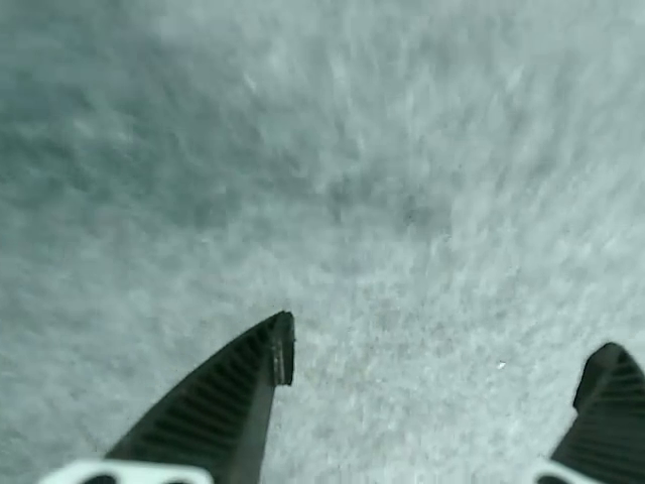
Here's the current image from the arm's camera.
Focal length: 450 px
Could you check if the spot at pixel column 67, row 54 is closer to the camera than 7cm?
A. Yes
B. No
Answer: B
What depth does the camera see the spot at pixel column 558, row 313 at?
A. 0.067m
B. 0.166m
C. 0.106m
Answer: B
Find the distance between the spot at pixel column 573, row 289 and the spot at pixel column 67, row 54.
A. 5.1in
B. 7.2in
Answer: B
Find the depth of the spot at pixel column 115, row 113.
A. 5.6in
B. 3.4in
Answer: A
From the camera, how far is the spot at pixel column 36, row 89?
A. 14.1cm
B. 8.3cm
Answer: A
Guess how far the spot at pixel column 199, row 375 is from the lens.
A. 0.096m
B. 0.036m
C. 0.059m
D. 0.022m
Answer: A
